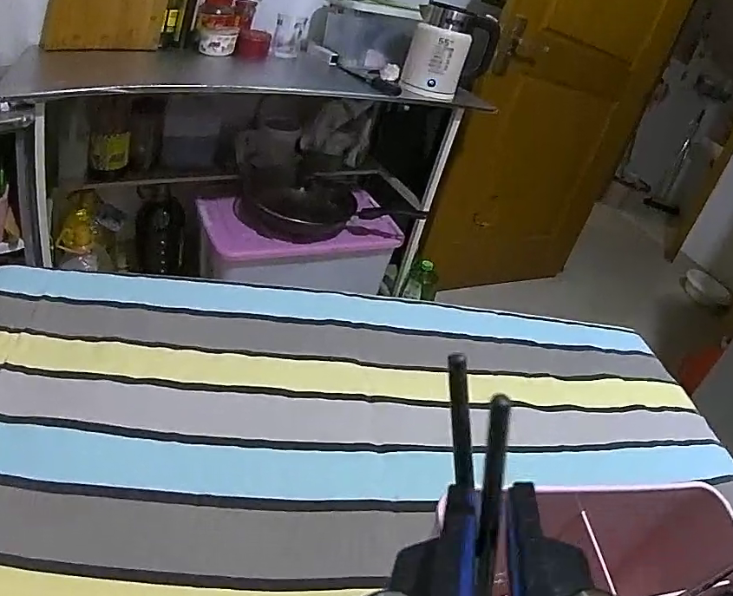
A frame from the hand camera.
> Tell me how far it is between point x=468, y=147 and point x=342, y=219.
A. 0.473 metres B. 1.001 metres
A. 0.473 metres
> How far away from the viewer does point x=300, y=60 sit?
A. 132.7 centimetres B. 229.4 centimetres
A. 132.7 centimetres
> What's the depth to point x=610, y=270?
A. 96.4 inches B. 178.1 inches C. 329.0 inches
A. 96.4 inches
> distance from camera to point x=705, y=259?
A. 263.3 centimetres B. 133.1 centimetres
A. 263.3 centimetres
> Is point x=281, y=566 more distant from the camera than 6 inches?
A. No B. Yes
B. Yes
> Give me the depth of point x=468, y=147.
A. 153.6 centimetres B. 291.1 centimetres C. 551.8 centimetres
A. 153.6 centimetres
